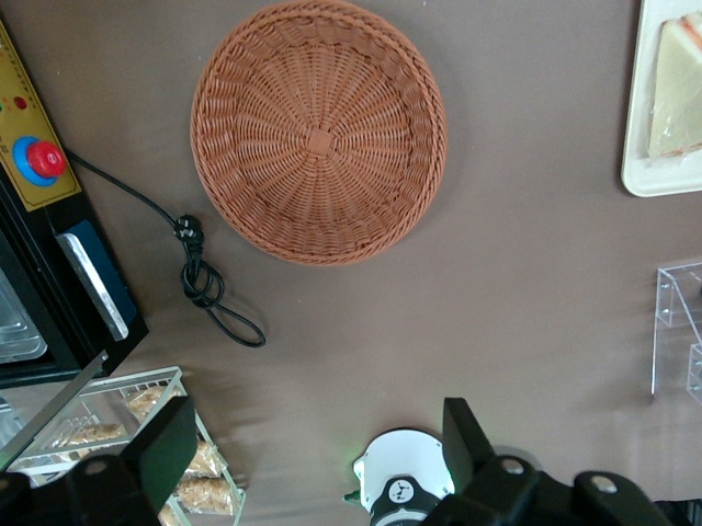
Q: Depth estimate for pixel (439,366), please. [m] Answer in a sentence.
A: The depth of pixel (439,366) is 0.667 m.
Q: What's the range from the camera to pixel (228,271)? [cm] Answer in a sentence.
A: The camera is separated from pixel (228,271) by 61.9 cm.
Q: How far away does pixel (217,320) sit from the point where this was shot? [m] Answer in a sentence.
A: Pixel (217,320) is at a depth of 0.645 m.
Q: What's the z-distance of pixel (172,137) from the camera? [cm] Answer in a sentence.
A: From the viewpoint of this photo, pixel (172,137) is 54.2 cm away.
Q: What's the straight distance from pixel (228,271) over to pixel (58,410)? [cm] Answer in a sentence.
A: As the crow flies, pixel (228,271) to pixel (58,410) is 25.9 cm.
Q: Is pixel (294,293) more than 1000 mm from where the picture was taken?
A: No
